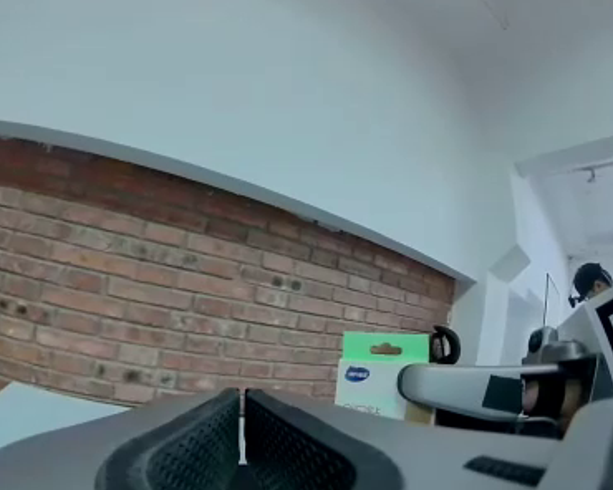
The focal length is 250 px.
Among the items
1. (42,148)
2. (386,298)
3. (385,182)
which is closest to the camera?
(42,148)

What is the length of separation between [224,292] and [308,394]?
48.8cm

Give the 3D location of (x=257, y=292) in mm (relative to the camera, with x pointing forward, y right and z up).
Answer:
(744, -146, -145)

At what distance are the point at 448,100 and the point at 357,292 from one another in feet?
4.43

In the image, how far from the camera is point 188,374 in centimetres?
59.2

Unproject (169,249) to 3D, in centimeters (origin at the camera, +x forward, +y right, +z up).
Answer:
(61.0, -36.8, -0.7)

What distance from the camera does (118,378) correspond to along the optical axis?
1.579 ft

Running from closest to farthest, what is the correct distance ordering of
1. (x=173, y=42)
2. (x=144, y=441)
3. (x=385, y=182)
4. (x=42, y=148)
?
(x=144, y=441), (x=42, y=148), (x=173, y=42), (x=385, y=182)

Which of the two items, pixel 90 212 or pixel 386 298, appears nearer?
pixel 90 212

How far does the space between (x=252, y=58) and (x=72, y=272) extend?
81.6 cm

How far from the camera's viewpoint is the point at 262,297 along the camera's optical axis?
0.75 m

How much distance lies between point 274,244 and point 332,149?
0.35m

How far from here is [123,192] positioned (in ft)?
1.81

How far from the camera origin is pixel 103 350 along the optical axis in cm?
47.2

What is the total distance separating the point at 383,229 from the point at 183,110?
2.370ft

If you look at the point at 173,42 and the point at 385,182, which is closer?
the point at 173,42

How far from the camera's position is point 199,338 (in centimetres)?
62.6

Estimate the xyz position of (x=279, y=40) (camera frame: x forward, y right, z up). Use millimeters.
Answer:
(746, -55, 707)

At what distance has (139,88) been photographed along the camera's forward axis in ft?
1.59

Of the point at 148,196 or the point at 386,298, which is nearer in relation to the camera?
the point at 148,196

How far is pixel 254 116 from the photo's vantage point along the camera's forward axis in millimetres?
652

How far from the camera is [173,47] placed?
54.0 centimetres

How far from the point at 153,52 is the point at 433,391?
2.830ft
